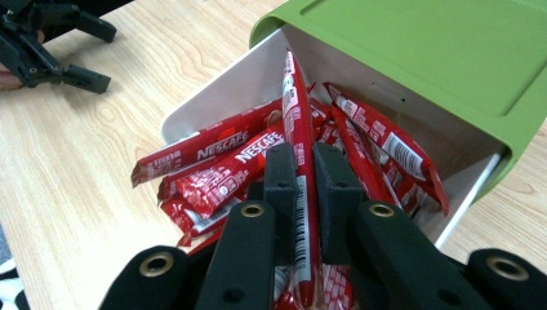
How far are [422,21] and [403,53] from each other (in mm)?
32

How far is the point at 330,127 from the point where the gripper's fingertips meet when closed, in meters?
0.087

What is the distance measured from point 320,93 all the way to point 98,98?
253 millimetres

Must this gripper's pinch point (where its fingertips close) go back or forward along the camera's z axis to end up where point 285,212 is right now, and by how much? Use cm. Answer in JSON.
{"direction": "back", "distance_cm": 3.5}

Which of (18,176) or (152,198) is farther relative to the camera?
(18,176)

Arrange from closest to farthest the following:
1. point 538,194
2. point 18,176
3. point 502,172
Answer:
point 502,172, point 538,194, point 18,176

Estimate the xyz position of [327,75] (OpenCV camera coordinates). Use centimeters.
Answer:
(4.2, -6.1, 21.2)

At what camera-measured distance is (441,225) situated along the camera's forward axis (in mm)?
112

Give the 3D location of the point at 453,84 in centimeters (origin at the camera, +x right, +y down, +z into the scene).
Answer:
(8.4, -3.3, 12.9)

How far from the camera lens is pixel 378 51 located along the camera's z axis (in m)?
0.145

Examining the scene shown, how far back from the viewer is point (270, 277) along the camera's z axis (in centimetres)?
5.2

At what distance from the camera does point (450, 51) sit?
0.142 m

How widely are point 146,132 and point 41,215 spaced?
0.373 feet

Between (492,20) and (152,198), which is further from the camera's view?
(152,198)

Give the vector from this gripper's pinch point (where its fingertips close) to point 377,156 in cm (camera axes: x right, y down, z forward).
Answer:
(5.2, -0.8, 5.0)

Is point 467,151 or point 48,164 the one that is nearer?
point 467,151

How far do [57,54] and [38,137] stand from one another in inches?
5.33

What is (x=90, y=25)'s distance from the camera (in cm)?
34.7

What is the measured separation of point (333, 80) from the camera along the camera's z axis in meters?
0.213

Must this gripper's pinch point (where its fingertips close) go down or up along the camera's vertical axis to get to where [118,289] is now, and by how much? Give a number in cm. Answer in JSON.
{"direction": "down", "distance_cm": 1.7}

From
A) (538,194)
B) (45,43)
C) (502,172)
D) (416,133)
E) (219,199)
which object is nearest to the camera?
(502,172)

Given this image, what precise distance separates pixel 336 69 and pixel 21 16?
0.321 meters

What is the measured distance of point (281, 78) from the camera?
20.2 centimetres

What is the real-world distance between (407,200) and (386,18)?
108mm

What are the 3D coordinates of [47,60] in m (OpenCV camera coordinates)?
(-0.223, -0.095, 0.275)

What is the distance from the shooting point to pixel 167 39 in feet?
1.193

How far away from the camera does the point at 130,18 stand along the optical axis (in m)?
0.394
